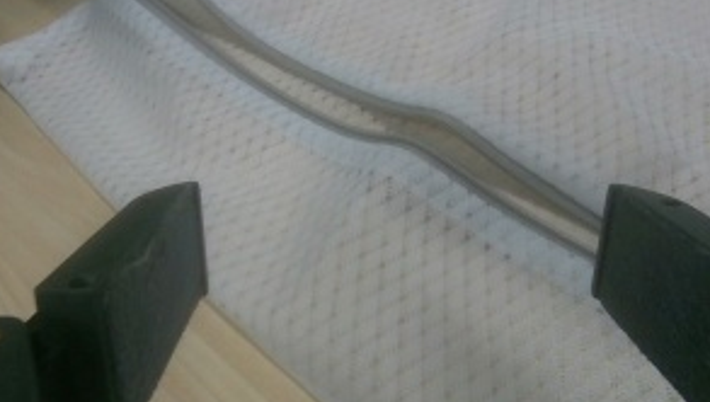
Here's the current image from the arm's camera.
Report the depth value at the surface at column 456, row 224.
approximately 6.4 inches
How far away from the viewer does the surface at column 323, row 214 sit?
approximately 7.0 inches
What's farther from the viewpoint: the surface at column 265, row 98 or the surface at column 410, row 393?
the surface at column 265, row 98
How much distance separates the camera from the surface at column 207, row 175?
approximately 7.8 inches
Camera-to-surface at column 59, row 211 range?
approximately 7.8 inches
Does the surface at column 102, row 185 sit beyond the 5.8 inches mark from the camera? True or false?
true
